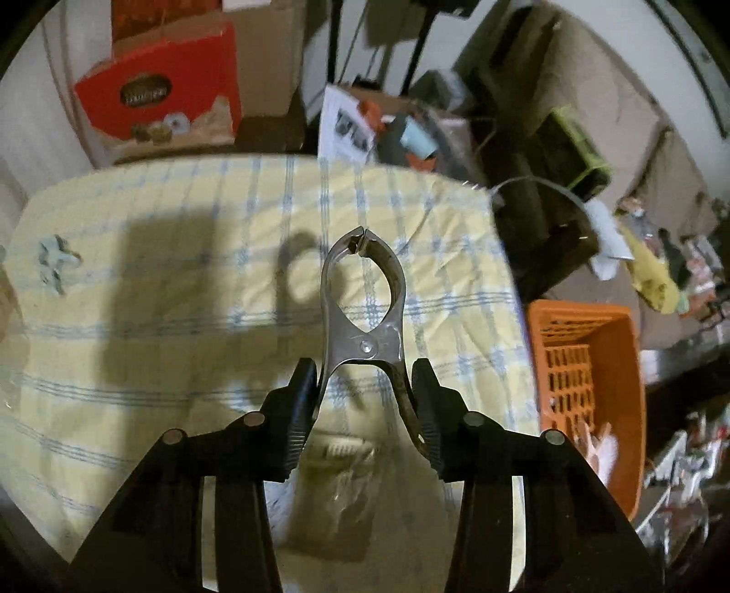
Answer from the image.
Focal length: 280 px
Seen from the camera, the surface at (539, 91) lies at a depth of 45.0cm.
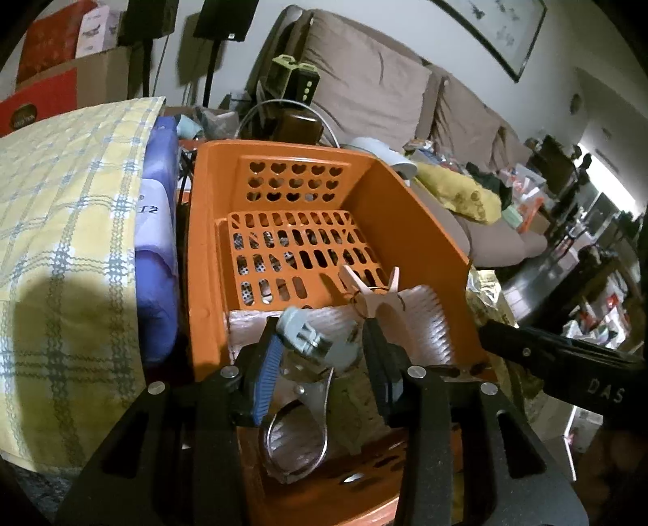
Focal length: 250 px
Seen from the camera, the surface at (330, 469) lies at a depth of 12.1cm.
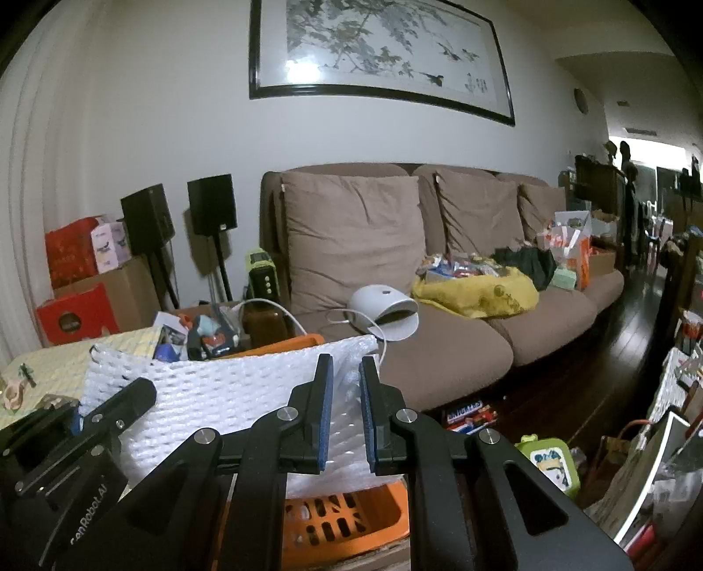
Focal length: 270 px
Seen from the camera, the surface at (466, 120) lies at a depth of 124.0cm.
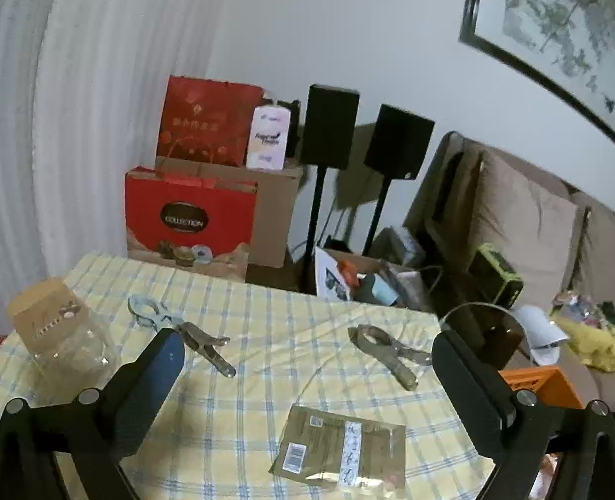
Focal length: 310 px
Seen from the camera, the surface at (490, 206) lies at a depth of 84.3cm.
